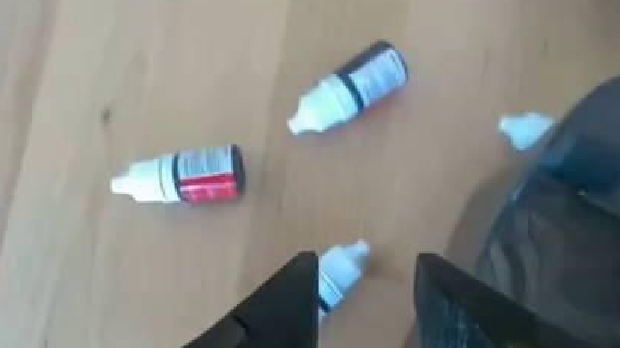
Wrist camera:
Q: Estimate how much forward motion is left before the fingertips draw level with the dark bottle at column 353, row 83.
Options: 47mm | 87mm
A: 87mm
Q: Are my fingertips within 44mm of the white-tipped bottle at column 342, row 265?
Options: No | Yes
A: No
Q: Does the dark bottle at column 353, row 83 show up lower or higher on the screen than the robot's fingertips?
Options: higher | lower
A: higher
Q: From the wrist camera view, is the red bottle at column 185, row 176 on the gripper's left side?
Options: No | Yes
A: Yes
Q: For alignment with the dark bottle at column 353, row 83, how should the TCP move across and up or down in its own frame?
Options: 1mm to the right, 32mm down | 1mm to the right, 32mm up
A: 1mm to the right, 32mm up
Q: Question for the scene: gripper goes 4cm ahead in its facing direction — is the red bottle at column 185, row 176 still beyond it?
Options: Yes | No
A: Yes
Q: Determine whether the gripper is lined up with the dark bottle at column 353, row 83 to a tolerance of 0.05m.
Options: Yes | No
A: Yes
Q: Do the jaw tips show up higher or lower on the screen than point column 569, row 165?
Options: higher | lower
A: lower
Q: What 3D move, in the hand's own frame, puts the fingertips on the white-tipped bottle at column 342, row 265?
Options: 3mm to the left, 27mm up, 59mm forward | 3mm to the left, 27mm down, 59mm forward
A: 3mm to the left, 27mm down, 59mm forward
